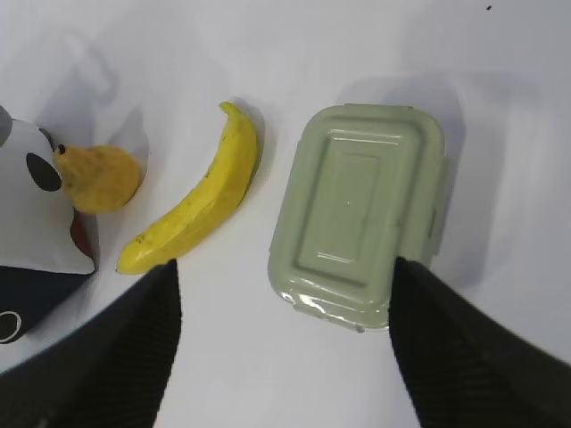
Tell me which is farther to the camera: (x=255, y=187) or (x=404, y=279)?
(x=255, y=187)

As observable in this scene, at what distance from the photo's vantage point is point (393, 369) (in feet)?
0.993

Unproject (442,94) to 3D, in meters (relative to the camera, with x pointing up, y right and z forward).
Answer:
(0.078, 0.118, 0.334)

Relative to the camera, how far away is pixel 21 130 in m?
0.499

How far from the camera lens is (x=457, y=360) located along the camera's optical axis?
80 millimetres

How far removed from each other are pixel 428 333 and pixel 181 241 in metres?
0.321

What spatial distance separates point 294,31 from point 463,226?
23.9 centimetres

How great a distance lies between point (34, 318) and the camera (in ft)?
1.467

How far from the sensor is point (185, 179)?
438 millimetres

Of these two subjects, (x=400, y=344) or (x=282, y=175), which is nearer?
(x=400, y=344)

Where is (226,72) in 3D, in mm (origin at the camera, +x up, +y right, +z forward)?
(127, -62, 446)

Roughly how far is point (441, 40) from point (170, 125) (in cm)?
27.7

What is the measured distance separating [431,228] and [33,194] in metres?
0.383

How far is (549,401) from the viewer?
0.060 m

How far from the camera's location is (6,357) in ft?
1.632

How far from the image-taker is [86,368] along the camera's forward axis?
2.79 inches

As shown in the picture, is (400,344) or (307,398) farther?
(307,398)

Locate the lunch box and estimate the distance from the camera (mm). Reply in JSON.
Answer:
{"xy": [359, 214], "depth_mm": 279}
